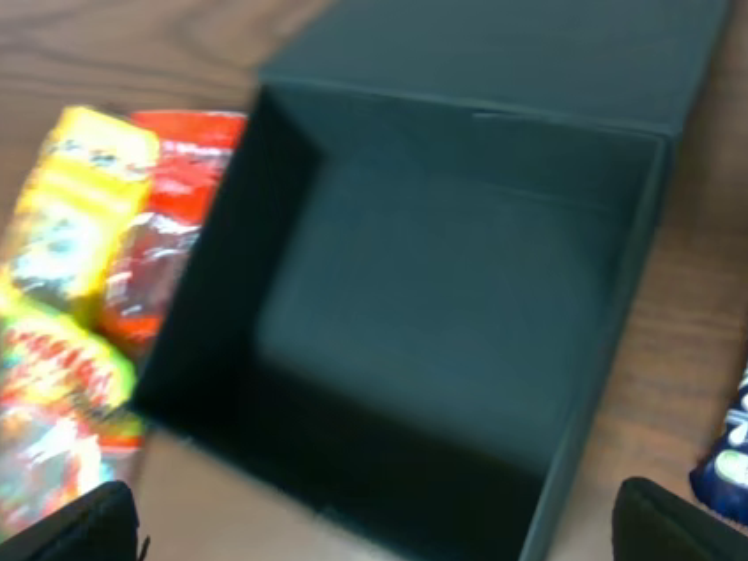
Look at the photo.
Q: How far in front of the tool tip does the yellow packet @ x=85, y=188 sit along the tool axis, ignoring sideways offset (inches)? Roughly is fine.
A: 13
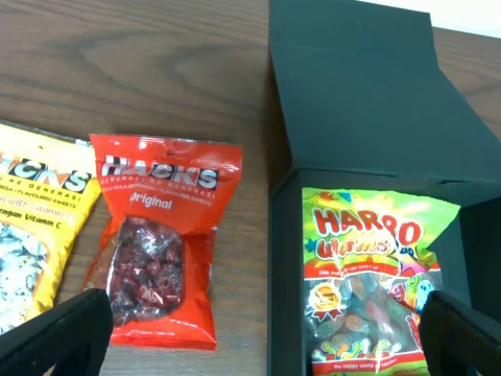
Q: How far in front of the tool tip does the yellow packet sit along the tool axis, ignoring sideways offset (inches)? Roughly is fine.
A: 6
